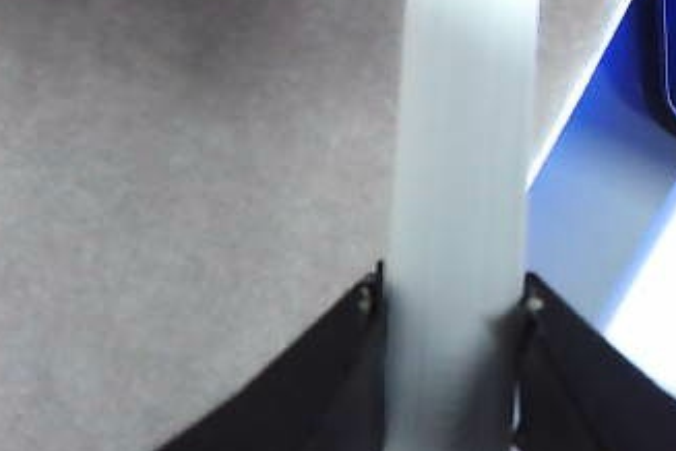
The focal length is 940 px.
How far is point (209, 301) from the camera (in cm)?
27.6
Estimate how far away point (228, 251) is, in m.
0.272
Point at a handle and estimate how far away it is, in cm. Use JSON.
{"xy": [466, 75], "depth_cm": 11.5}
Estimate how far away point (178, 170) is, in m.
0.270
